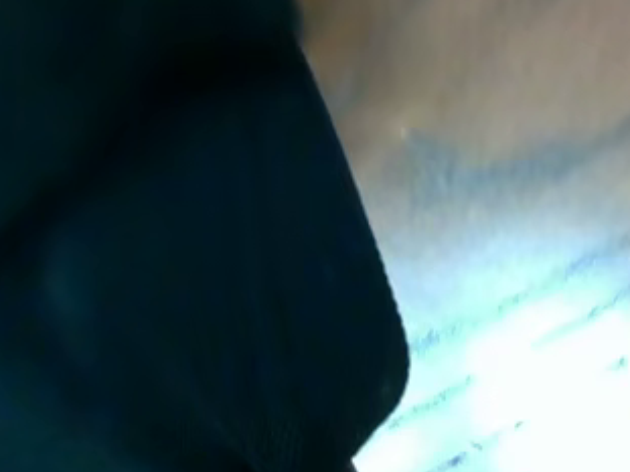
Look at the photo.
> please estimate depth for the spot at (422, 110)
roughly 15.9 cm
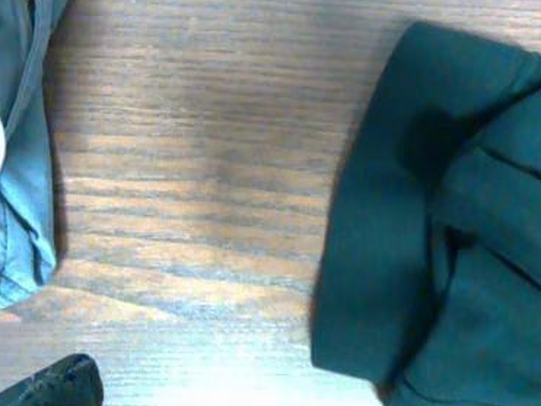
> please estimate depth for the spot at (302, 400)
roughly 23.3 cm
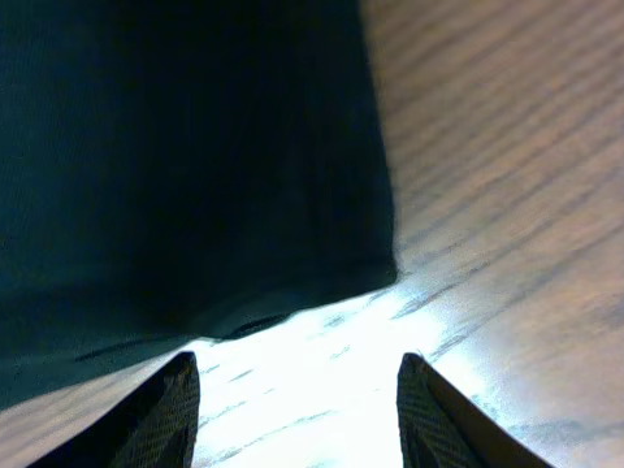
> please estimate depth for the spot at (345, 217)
roughly 10.3 cm
